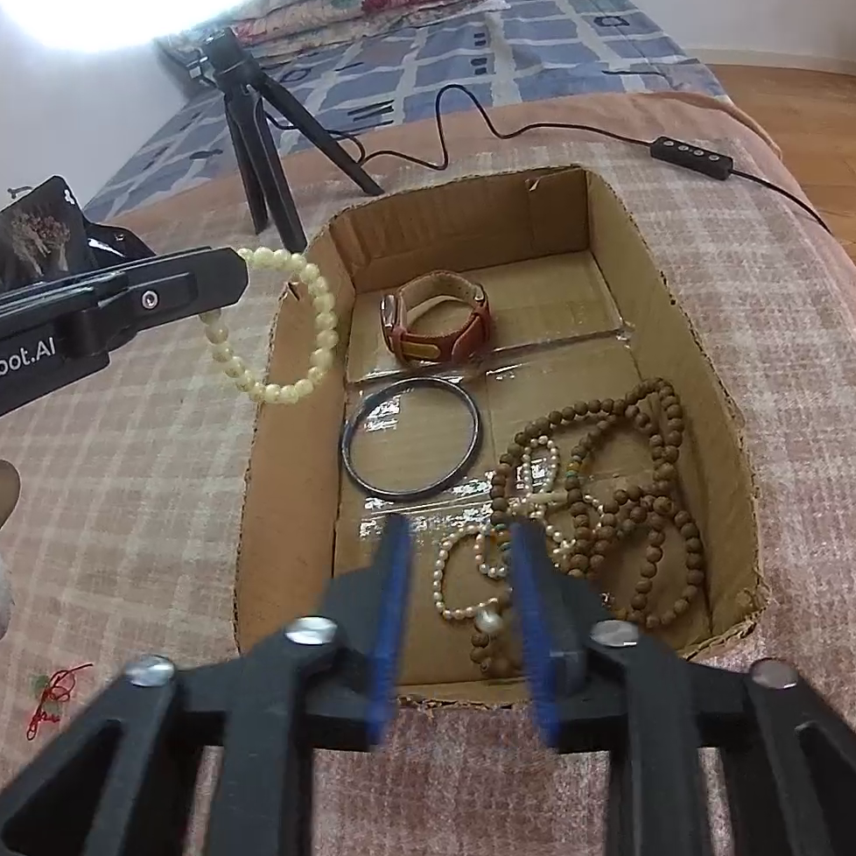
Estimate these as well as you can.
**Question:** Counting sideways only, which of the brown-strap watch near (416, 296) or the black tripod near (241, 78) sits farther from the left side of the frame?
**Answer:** the brown-strap watch

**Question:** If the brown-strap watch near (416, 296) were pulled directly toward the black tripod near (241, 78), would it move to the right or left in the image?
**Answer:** left

